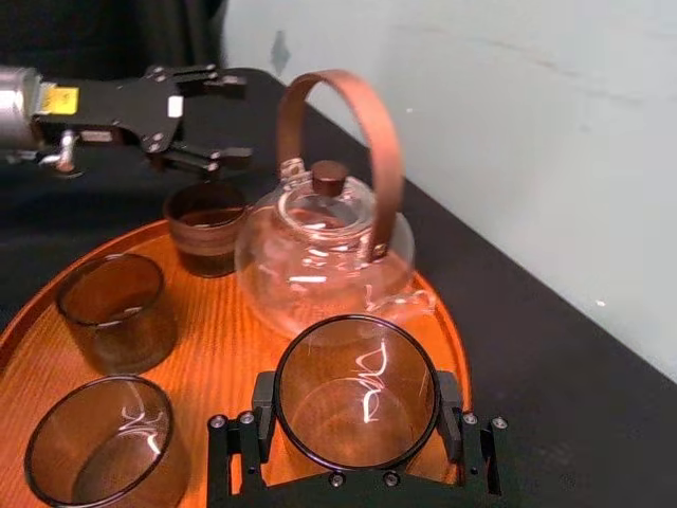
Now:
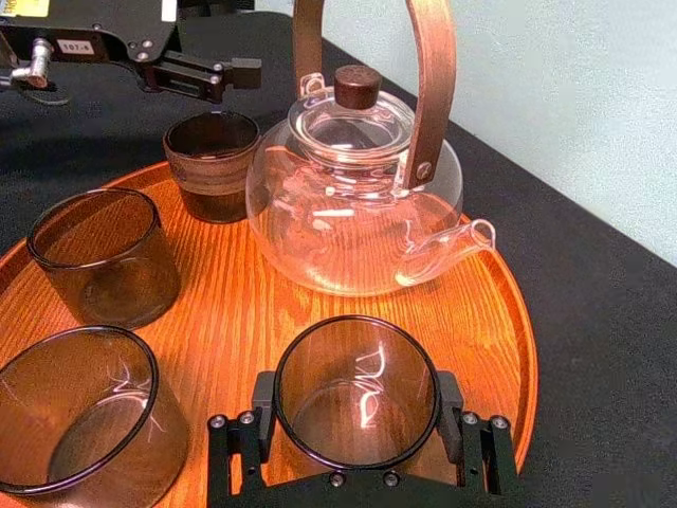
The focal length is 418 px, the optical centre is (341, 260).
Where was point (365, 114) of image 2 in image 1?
[335, 198]
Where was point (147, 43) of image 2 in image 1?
[157, 136]
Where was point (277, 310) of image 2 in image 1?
[261, 355]
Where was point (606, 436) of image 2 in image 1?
[522, 457]
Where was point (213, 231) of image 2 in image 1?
[204, 284]
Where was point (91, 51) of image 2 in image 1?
[109, 139]
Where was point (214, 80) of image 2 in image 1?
[211, 167]
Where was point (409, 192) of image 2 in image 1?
[370, 264]
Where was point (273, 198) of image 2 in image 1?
[259, 264]
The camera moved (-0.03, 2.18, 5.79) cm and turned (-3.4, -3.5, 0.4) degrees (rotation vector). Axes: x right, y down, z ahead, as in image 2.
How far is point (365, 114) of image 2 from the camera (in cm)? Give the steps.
In image 1: (335, 198)
Lens distortion: small
Corrected for the turn = (335, 198) rotated by (3.4, 3.5, -0.4) degrees = (360, 172)
Disparity in y = 172 - 114 = 58 px
Pixels from centre = 172 - 260 = -88 px
Depth = (focal length * move down - pixels from centre * move ahead) / disparity = (418 * 2.18 - (-88) * 5.79) / 58 = (911.24 - (-509.52)) / 58 = 1420.76 / 58 = 24.5 cm
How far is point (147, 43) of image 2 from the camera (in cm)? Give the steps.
In image 1: (157, 136)
Lens distortion: small
Corrected for the turn = (157, 136) rotated by (3.4, 3.5, -0.4) degrees = (183, 113)
Disparity in y = 113 - 43 = 70 px
Pixels from centre = 113 - 260 = -147 px
Depth = (focal length * move down - pixels from centre * move ahead) / disparity = (418 * 2.18 - (-147) * 5.79) / 70 = (911.24 - (-851.13)) / 70 = 1762.37 / 70 = 25.2 cm
